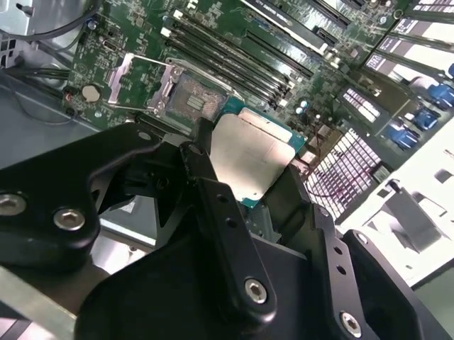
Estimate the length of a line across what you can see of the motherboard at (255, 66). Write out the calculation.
True size ≈ 32.8 cm
Endpoints: (72, 66), (358, 66)
Apparent size = 358 - 72 = 286 px
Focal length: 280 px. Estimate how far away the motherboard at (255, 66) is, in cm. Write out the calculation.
Distance = focal length * true size / apparent size = 280 * 32.8 / 286 = 32.1 cm
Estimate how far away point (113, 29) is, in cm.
30.0
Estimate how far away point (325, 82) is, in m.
0.330
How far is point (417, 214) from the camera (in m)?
0.327
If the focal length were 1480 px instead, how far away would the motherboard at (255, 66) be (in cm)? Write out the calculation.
Distance = focal length * true size / apparent size = 1480 * 32.8 / 286 = 169.7 cm
